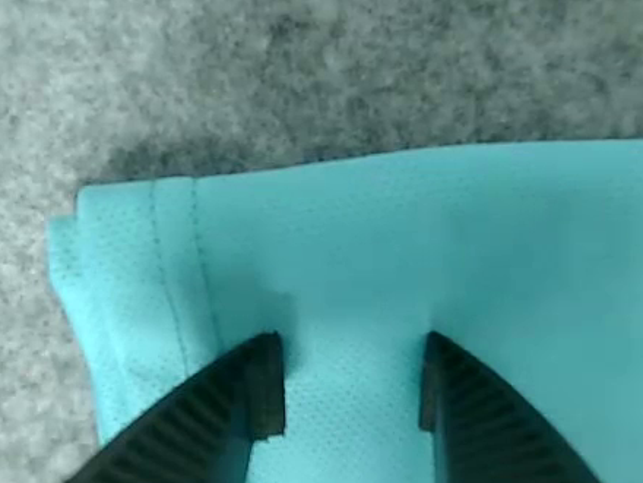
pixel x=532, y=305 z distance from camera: 12.1 cm
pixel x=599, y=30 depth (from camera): 10.8 cm
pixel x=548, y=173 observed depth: 11.3 cm
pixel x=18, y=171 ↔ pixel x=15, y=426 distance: 5.1 cm
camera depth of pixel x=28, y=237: 11.8 cm
